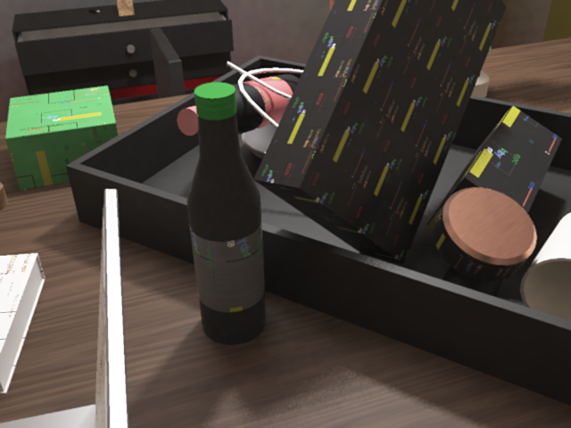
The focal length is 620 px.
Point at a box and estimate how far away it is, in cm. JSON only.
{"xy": [56, 133], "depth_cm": 76.6}
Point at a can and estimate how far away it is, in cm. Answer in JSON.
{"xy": [484, 234], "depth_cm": 53.9}
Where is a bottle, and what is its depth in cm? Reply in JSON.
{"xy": [226, 225], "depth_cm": 48.8}
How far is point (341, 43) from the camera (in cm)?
54.9
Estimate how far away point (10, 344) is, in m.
0.54
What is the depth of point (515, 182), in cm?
63.2
